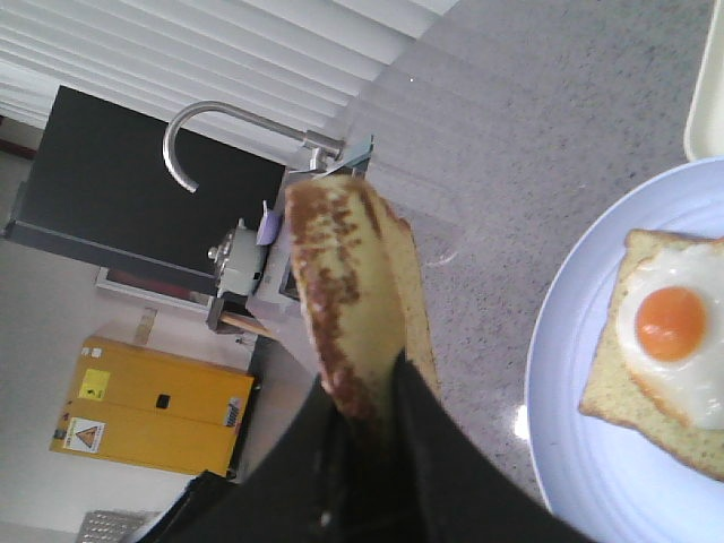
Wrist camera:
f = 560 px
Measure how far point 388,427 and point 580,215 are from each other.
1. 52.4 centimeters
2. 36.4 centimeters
2.
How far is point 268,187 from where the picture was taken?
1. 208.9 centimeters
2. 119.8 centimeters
1.
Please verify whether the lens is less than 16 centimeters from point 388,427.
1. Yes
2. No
1.
